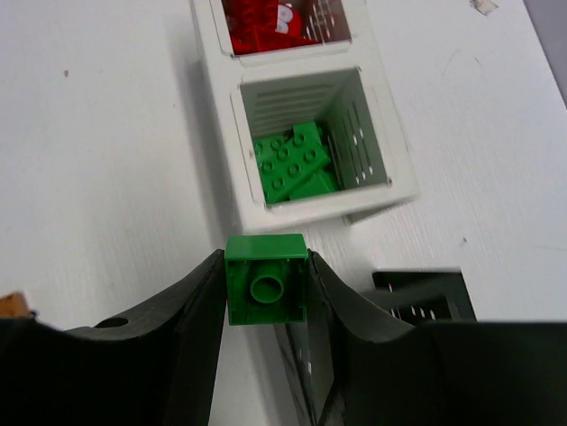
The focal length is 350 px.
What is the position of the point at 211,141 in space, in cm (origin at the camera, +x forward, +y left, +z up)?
(33.1, 6.7, 6.7)

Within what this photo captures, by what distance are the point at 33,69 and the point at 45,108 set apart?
0.132 feet

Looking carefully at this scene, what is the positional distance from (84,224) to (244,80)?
0.660ft

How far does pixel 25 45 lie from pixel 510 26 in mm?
496

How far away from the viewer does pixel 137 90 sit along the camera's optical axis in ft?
1.08

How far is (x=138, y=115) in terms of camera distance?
327 mm

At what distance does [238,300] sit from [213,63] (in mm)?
139

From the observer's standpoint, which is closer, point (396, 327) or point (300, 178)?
point (396, 327)

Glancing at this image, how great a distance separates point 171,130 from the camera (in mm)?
328

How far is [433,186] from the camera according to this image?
350 millimetres

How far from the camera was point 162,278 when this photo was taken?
0.31 m

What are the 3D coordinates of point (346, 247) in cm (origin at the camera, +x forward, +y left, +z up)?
(33.0, -5.9, -3.2)

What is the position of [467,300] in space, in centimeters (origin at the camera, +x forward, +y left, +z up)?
(20.0, -10.5, -5.0)

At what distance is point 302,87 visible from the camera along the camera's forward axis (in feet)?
0.74

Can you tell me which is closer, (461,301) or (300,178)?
(461,301)

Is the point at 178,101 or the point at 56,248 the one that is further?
the point at 178,101

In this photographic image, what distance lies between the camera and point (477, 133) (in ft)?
1.20

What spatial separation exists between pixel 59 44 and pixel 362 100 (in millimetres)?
295

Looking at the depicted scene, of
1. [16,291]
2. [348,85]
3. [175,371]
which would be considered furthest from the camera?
[16,291]

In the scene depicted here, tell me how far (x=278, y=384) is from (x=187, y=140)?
9.20 inches

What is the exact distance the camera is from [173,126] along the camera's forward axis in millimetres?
329

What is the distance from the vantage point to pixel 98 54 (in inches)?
13.06

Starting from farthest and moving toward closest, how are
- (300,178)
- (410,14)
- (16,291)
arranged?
(410,14) → (16,291) → (300,178)
